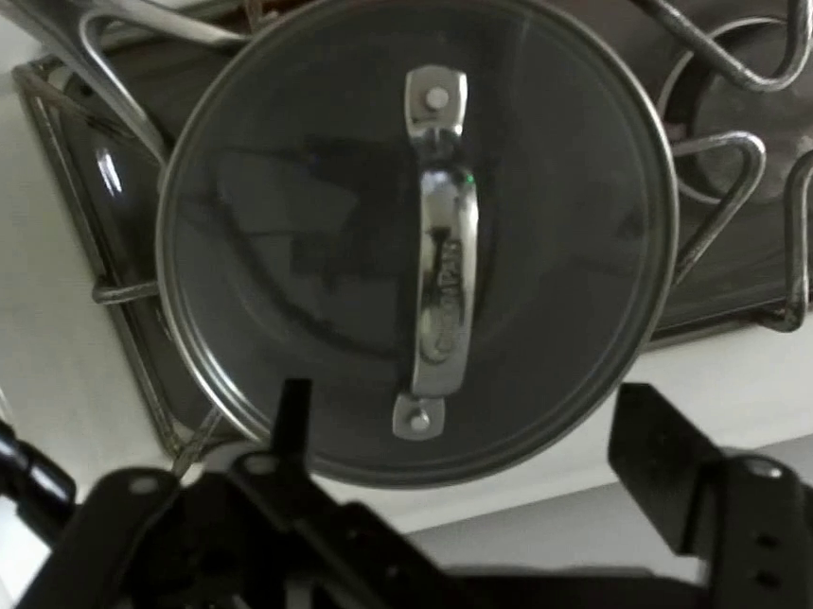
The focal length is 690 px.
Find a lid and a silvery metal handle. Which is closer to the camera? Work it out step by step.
Lid: pixel (374, 214), depth ~ 23.0 cm
Silvery metal handle: pixel (437, 86), depth ~ 20.1 cm
Compare the depths: 20.1 < 23.0
Closer to the camera: silvery metal handle
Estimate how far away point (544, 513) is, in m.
0.403
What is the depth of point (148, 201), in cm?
35.0
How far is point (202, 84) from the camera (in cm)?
32.3
